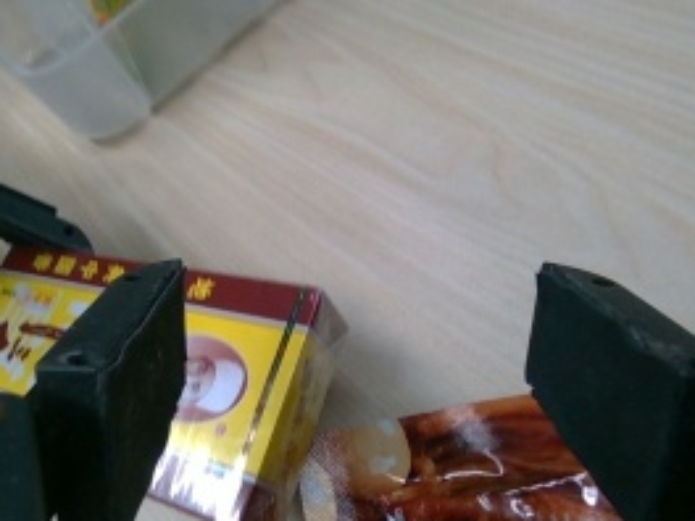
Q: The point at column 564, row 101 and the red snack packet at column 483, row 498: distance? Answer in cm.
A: ~14.3 cm
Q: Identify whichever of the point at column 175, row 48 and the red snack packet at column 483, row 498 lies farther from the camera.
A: the point at column 175, row 48
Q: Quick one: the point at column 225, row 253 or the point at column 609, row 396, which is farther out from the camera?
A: the point at column 225, row 253
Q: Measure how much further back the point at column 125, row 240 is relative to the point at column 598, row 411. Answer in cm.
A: ~14.8 cm
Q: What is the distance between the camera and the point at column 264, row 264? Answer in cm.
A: ~20.5 cm
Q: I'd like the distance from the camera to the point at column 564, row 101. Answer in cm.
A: ~21.1 cm
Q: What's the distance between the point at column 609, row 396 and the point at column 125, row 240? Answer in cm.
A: ~19.9 cm
